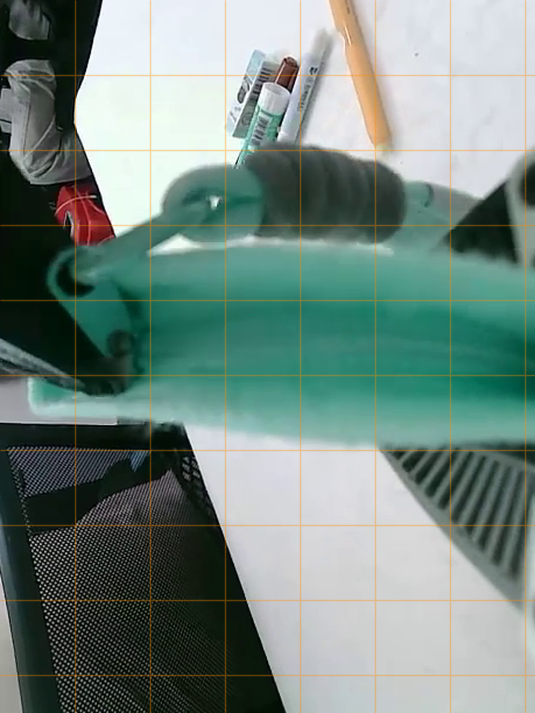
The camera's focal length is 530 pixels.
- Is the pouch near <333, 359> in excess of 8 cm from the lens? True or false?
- true
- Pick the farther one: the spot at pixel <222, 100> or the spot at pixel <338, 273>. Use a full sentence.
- Comparing the spot at pixel <222, 100> with the spot at pixel <338, 273>, the object at greater depth is the spot at pixel <222, 100>.
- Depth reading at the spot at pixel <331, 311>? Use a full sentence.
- The spot at pixel <331, 311> sits 11.6 cm from the camera.
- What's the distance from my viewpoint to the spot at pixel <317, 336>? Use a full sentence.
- The spot at pixel <317, 336> lies at roughly 11.6 cm from the camera.
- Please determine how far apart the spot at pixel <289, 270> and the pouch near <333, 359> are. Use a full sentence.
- From the spot at pixel <289, 270> to the pouch near <333, 359> it is 2.1 cm.
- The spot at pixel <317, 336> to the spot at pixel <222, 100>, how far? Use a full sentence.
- The spot at pixel <317, 336> and the spot at pixel <222, 100> are 31.0 cm apart.
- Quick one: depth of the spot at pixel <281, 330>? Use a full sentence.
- The spot at pixel <281, 330> lies at roughly 11.6 cm from the camera.
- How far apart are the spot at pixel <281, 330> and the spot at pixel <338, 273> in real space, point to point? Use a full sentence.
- The spot at pixel <281, 330> and the spot at pixel <338, 273> sit about 1.7 cm from each other.
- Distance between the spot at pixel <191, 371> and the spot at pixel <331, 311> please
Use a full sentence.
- As the crow flies, the spot at pixel <191, 371> to the spot at pixel <331, 311> is 3.3 cm.
